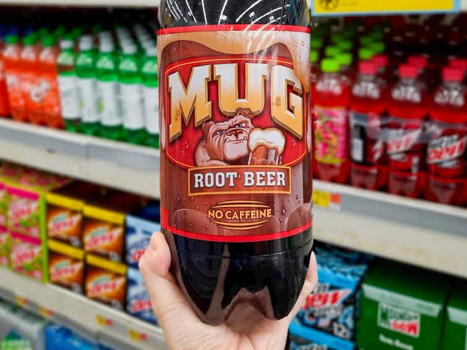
[request] I need to know if the cardboard soda box at [141, 230] is closer than 60 cm to the camera.
[reply] no
[request] Measure how much further back the blue soda package at [334, 293] is relative to the spot at [213, 229].
[reply] 31.8 cm
[request] What is the distance between the camera and the spot at [70, 85]?
[reply] 110.0 cm
[request] How far does the spot at [209, 159] lie from the point of view of this shot?
[reply] 60.9 cm
[request] So how far is the spot at [70, 85] from the cardboard soda box at [141, 230]?
[reply] 26.1 cm
